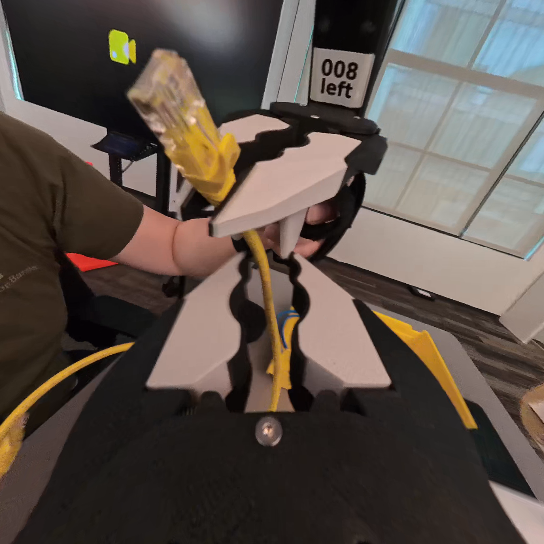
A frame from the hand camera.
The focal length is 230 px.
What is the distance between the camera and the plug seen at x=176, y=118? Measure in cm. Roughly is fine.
4 cm
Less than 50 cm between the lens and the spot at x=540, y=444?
Yes
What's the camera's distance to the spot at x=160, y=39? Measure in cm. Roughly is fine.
121 cm
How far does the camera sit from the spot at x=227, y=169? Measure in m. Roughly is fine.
0.07 m
